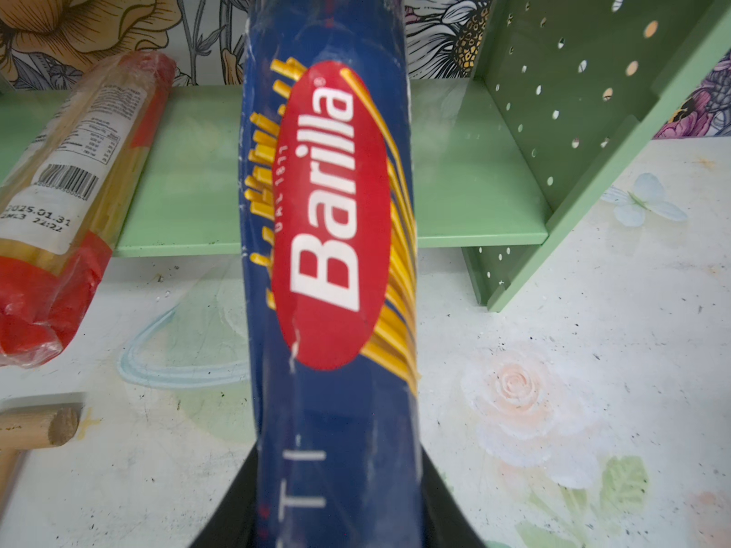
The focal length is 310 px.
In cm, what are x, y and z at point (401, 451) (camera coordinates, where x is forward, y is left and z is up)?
(6.5, -0.7, -3.4)

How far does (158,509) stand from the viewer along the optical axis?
0.747 feet

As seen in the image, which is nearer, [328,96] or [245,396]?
[328,96]

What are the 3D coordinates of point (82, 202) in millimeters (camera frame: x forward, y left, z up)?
(173, 174, 41)

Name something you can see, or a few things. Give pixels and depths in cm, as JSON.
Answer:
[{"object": "mint-green perforated shelf", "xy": [479, 190], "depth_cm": 24.0}]

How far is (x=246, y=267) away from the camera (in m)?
0.078

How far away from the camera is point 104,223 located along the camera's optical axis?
18.5cm

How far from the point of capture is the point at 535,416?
0.284m

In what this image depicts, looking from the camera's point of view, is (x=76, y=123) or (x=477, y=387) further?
(x=477, y=387)

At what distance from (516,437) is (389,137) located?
10.72 inches

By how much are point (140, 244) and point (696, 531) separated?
441mm

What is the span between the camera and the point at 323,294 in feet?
0.227

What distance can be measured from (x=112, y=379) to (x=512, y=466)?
357mm

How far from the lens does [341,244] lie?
0.074m

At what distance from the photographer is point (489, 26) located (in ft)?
0.936

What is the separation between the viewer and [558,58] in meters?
0.218

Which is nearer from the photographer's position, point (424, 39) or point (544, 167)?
point (544, 167)

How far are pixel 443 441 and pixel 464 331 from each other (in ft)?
0.324
